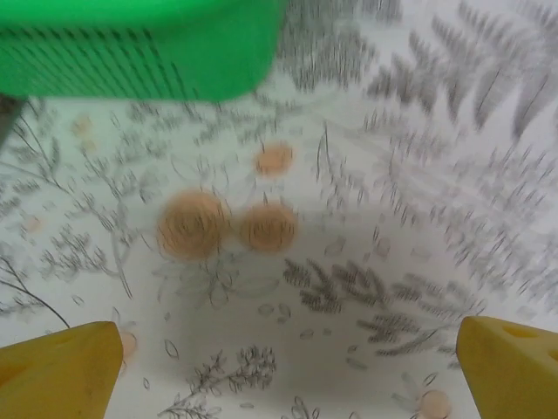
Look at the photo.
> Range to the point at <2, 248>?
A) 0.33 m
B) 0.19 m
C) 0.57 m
B
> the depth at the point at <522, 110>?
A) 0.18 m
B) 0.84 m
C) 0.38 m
A
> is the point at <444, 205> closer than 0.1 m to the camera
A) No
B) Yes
A
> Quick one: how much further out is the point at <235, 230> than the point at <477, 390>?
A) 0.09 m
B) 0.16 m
A
